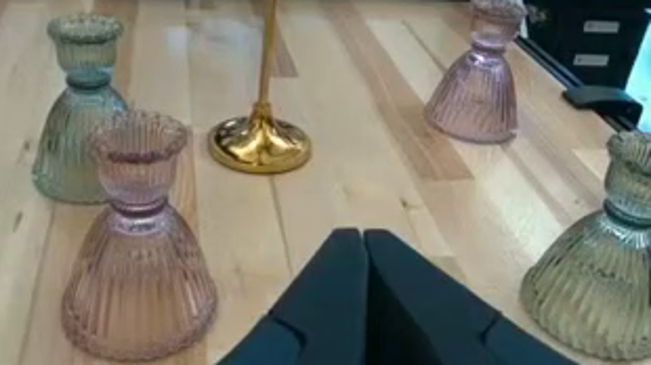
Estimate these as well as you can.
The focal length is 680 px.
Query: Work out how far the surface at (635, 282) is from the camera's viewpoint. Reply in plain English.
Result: The surface at (635, 282) sits 12.7 in from the camera.
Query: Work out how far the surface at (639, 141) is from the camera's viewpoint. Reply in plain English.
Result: The surface at (639, 141) sits 12.2 in from the camera.
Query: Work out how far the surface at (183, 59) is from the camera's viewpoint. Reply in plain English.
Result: The surface at (183, 59) sits 22.4 in from the camera.
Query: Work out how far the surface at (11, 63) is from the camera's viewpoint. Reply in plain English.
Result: The surface at (11, 63) sits 20.7 in from the camera.
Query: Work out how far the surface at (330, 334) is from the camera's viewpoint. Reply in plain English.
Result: The surface at (330, 334) sits 2.8 in from the camera.
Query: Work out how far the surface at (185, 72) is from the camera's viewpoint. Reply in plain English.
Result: The surface at (185, 72) sits 21.4 in from the camera.
